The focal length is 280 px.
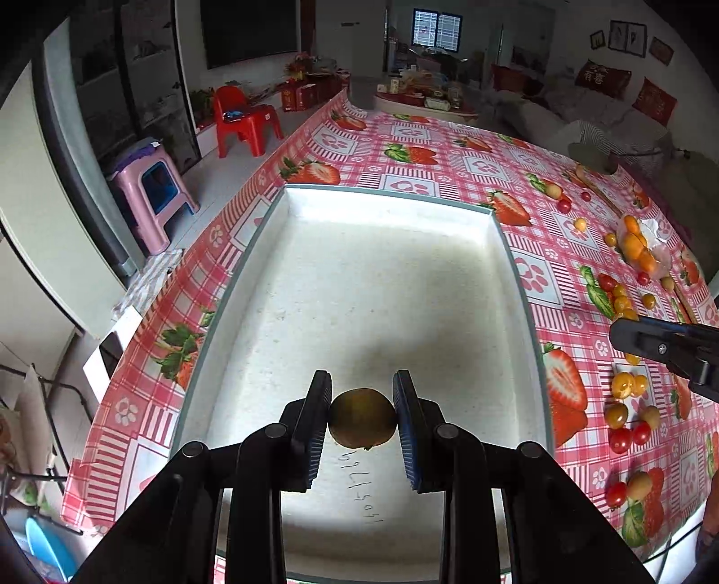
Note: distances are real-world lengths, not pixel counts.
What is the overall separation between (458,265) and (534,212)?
0.646ft

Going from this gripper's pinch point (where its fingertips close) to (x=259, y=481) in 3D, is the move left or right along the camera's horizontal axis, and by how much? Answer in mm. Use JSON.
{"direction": "left", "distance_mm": 24}

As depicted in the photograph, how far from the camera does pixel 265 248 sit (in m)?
0.22

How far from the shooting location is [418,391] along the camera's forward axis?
0.554 feet

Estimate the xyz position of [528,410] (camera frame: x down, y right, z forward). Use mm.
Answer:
(65, 105, 143)

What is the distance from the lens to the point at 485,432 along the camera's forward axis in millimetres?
153

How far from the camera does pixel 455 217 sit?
25.1 centimetres

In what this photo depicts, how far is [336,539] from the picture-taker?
0.370ft

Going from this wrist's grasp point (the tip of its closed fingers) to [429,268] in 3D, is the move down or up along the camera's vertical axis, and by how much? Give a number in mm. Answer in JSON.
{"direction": "up", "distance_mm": 68}

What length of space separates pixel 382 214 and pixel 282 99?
119.26 inches

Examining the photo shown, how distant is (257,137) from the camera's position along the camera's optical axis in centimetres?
152.6

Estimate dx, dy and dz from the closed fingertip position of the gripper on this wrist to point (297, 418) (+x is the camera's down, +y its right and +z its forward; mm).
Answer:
(1, -21, -47)

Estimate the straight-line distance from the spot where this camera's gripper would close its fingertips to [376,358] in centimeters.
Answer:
5.2

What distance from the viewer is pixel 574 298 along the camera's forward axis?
0.742 feet

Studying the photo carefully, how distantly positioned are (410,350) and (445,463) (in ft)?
0.40

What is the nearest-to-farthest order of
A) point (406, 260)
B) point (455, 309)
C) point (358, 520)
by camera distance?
point (358, 520) < point (455, 309) < point (406, 260)

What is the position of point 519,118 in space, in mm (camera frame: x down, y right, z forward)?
(-1717, 1435, 1791)

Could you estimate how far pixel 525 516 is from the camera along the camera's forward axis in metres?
0.04

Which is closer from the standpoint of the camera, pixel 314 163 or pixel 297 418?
pixel 297 418

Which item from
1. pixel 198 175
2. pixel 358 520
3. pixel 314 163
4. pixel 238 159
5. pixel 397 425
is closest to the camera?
pixel 397 425

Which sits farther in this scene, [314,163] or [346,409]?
[314,163]

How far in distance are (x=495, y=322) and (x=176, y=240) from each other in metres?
1.38

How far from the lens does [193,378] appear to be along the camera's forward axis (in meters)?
0.13

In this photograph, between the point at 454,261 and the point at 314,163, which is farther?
the point at 314,163

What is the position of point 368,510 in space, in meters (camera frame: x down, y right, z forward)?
(0.113, 0.004, 0.125)

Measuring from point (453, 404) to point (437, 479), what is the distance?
0.11m
